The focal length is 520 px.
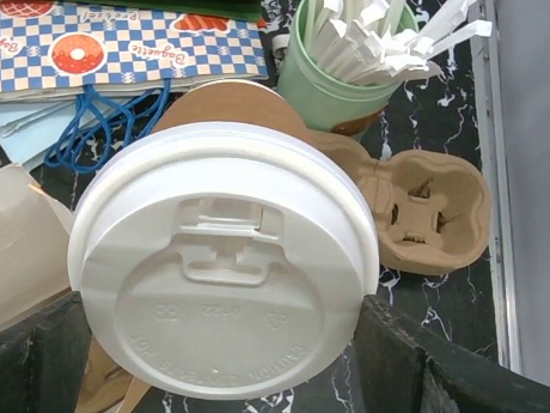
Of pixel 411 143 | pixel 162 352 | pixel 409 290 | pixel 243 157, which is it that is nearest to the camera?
pixel 243 157

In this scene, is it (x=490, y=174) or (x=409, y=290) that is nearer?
(x=409, y=290)

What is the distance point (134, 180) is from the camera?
0.126m

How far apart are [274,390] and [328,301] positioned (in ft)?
0.135

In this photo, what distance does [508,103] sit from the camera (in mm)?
638

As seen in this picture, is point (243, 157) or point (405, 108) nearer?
point (243, 157)

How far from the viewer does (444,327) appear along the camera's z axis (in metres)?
0.535

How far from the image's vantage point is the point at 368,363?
13.0cm

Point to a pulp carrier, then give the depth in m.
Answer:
[422,208], 0.518 m

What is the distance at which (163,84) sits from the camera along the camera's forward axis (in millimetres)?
491

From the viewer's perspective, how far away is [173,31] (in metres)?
0.509

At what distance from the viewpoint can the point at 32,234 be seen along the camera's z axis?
25.1cm

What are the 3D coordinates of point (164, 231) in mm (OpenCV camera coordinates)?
(-27, 6, 124)

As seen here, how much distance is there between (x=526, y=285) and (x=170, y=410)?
398 millimetres

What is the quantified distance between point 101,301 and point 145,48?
0.408m

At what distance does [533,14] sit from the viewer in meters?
0.611

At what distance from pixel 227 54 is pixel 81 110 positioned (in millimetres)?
148

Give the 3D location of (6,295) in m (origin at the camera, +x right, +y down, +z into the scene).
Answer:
(-0.140, 0.046, 0.260)
